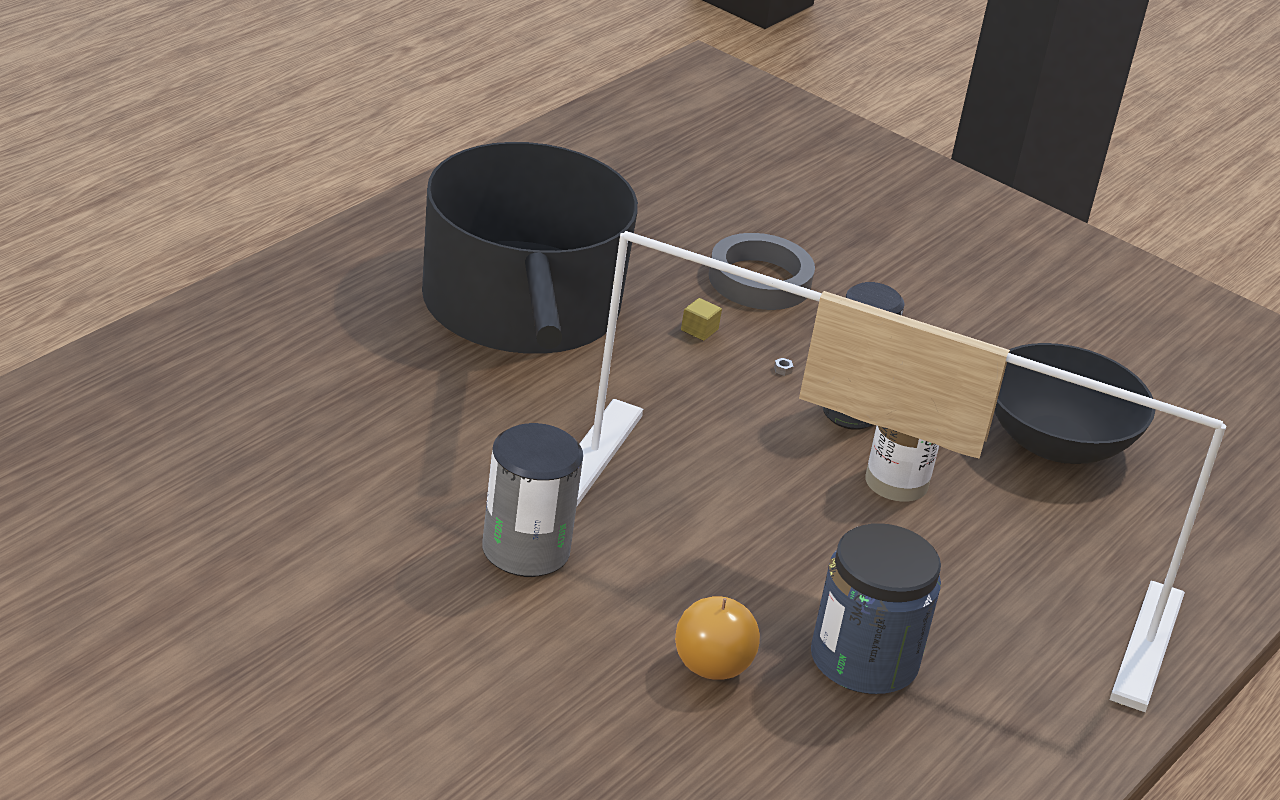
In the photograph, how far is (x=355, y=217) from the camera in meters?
2.332

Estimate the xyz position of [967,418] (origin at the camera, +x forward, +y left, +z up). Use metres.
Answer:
(1.874, -0.265, -0.015)

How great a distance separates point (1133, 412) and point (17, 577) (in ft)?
3.340

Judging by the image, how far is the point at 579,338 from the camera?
2.187 m

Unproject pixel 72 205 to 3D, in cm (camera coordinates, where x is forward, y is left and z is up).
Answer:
(348.8, 85.6, 29.3)

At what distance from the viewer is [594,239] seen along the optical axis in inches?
90.31

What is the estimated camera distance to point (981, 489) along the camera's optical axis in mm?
2090

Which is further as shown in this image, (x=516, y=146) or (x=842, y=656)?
(x=516, y=146)

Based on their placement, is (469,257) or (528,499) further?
(469,257)

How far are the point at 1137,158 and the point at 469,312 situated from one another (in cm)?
215.6

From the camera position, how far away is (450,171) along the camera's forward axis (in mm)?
2232

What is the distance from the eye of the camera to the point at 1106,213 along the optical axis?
3858 millimetres

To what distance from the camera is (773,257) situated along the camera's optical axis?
2.354 meters

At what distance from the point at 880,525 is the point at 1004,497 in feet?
0.906

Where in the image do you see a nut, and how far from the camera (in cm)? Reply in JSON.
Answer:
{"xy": [783, 366], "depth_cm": 219.5}

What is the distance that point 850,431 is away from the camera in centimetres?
213.8

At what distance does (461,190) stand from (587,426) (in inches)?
12.21

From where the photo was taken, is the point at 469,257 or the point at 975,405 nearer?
the point at 975,405
